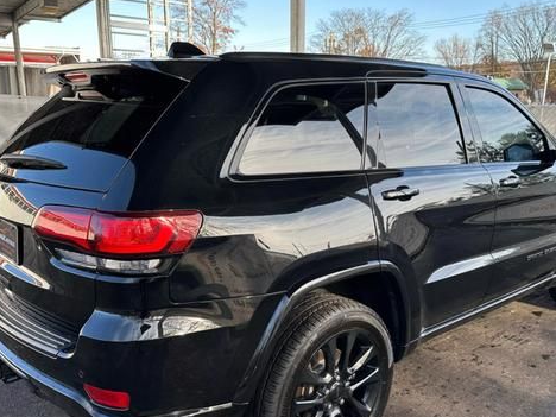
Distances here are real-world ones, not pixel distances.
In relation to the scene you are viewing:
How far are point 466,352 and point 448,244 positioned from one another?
1.22m

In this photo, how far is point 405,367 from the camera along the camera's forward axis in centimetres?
341

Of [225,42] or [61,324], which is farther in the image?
[225,42]

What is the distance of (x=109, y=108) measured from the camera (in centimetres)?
226

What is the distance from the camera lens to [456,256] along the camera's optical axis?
9.51ft

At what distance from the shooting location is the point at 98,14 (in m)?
11.7

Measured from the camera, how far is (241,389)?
6.60ft

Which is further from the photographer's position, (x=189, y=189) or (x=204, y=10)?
(x=204, y=10)

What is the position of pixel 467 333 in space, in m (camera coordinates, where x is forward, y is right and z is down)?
(3.94, 1.44, 0.95)

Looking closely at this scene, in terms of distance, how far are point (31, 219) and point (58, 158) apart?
0.27 meters

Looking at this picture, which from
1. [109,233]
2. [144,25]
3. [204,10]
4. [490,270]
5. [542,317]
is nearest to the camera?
[109,233]

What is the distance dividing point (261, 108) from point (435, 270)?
1.31 meters

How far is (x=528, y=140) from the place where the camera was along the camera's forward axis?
3643 mm

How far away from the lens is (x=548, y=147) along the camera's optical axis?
3782mm

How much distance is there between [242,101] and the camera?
210 cm

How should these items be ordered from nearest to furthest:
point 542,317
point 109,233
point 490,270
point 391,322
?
point 109,233 < point 391,322 < point 490,270 < point 542,317

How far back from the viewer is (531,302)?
15.2 feet

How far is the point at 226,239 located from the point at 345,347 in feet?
2.93

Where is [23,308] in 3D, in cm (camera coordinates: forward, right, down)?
(226, -108, 43)

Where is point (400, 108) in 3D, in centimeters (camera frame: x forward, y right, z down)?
(275, 64, -52)

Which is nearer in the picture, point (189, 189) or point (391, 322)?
point (189, 189)

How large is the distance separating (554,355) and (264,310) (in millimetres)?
2609

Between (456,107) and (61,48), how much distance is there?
28.5 meters
